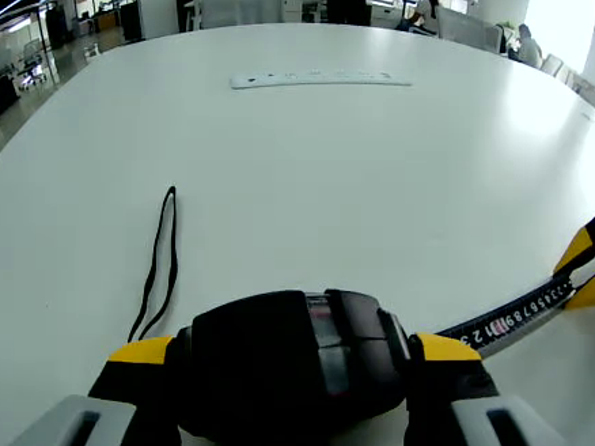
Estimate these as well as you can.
Input: Say which is nearer to the lens: pixel x=496, y=68 or pixel x=94, y=200.
Output: Pixel x=94, y=200
Input: Distance of pixel x=415, y=166 from the lens, in inches?
Output: Roughly 10.1 in
Input: For pixel x=271, y=155 and pixel x=122, y=41, which is farther from the camera?
Output: Pixel x=122, y=41
Input: Is pixel x=453, y=44 less than 22 in out from the lens? True or false?
Output: False
